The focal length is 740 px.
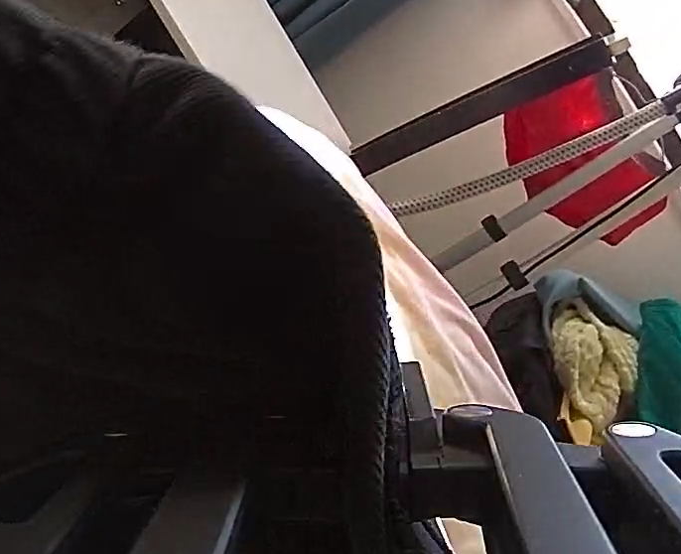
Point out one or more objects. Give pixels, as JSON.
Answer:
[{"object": "red cloth", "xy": [552, 123]}, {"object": "black trousers", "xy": [50, 223]}]

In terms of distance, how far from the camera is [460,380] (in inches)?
24.81

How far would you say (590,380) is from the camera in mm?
1489

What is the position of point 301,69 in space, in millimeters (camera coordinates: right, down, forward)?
(-76, -390, 1378)

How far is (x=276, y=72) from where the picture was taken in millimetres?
1282

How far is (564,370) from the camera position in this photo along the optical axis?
1483 mm

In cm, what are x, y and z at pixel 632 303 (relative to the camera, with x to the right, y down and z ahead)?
(69.4, 7.3, 169.3)

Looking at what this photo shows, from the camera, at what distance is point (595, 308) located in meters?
1.56

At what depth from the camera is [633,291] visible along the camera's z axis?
183.0cm

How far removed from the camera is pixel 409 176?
1.85 m

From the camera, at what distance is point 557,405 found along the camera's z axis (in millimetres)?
1464
